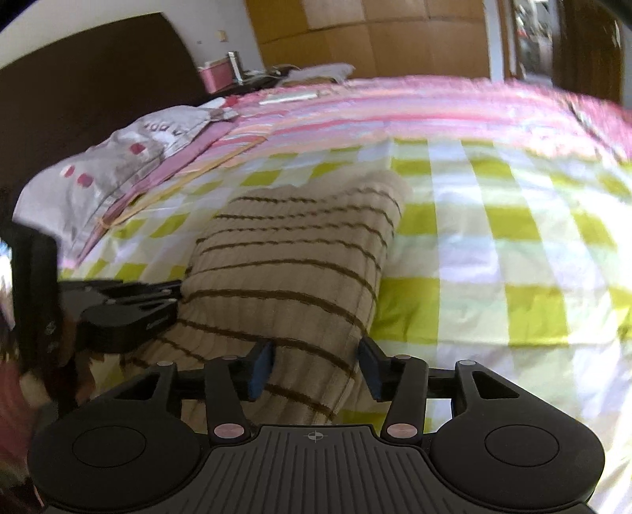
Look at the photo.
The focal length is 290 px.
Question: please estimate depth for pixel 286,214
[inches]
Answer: Depth: 8.6 in.

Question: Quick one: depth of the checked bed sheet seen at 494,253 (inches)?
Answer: I'd say 9.0 in.

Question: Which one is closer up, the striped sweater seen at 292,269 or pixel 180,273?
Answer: The striped sweater seen at 292,269 is closest.

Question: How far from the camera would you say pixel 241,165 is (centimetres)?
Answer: Maybe 52.1 cm.

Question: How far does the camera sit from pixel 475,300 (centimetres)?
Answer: Somewhere near 20.3 cm.

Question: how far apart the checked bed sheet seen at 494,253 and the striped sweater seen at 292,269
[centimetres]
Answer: They're about 18.3 cm apart.

